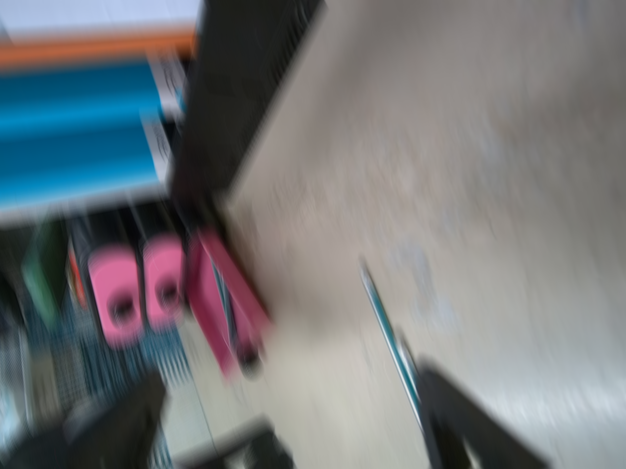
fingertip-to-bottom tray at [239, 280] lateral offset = Left: 6.9 centimeters.
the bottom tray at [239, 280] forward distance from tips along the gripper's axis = 23.3 centimeters.
